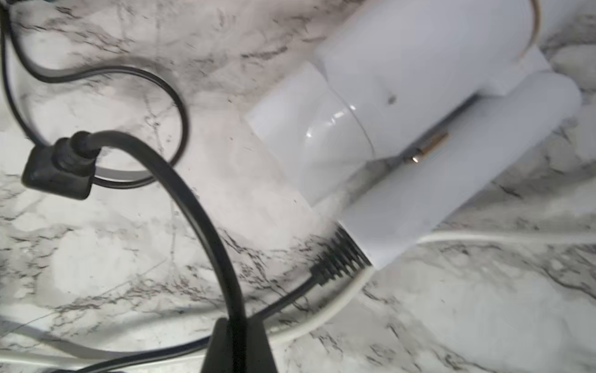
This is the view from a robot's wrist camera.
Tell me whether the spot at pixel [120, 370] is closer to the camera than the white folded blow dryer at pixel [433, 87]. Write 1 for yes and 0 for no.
0
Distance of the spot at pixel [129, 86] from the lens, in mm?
198 millimetres
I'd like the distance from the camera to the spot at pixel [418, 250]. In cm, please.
20 centimetres
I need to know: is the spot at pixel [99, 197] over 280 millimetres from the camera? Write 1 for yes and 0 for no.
0
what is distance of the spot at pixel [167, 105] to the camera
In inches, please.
8 inches
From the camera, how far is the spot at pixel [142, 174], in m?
0.20 metres
